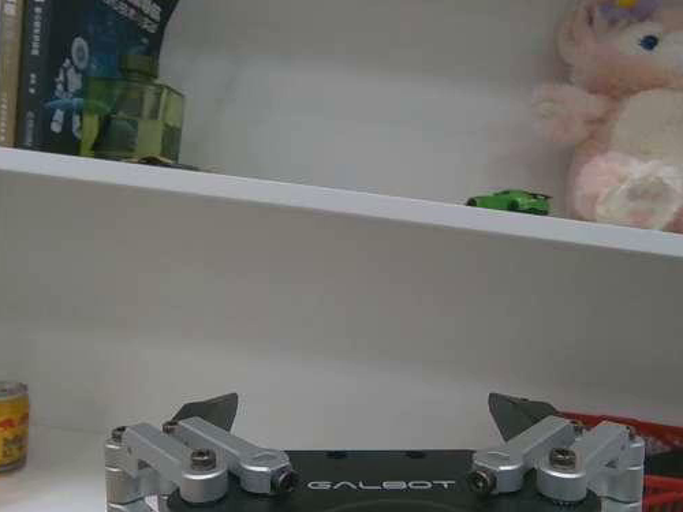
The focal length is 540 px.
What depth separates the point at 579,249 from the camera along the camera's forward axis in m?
0.680

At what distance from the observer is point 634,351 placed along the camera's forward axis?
2.260 ft

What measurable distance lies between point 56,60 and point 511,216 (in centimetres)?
43.9

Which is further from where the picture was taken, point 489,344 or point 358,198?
point 489,344

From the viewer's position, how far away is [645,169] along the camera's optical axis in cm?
46.0

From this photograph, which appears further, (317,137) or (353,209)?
(317,137)

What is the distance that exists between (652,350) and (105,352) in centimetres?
71.2

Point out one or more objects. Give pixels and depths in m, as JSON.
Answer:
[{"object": "tiny green toy car", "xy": [508, 200], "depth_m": 0.494}]

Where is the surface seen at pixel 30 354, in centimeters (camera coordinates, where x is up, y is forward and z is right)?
(-13.1, 70.3, -41.3)

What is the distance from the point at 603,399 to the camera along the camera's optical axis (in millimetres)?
693

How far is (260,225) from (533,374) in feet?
1.317

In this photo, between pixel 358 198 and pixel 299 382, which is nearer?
pixel 358 198

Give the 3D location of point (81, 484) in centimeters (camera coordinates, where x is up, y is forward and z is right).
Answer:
(-25.3, 57.9, -28.8)

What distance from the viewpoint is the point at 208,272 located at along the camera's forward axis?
0.691m

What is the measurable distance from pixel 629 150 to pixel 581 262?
0.579ft

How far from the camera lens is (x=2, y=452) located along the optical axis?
1.850ft

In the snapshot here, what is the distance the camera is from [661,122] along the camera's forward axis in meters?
0.552

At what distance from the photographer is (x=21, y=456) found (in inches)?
23.09
